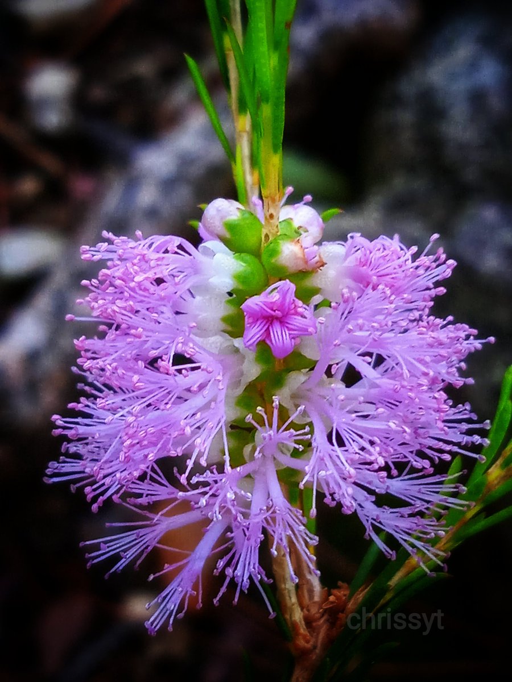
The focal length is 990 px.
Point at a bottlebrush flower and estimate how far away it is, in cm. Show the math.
Position in the image: (263, 395)
Opposite edges: (54, 432), (478, 347)
Apparent span = sqrt((478 - 54)**2 + (432 - 347)**2) = 432 px
Actual span ~ 3.4 cm
Distance from the camera = focal length * actual span / apparent span = 990 * 3.4 / 432 = 7.8 cm
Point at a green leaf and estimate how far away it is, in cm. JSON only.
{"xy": [209, 106], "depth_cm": 8.0}
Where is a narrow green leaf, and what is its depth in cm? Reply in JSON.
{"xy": [279, 98], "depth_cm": 7.3}
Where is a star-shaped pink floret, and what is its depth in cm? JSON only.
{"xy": [277, 319], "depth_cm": 7.4}
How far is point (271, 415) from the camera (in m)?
0.078
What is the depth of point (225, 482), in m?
0.075
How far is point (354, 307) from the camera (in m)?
0.076
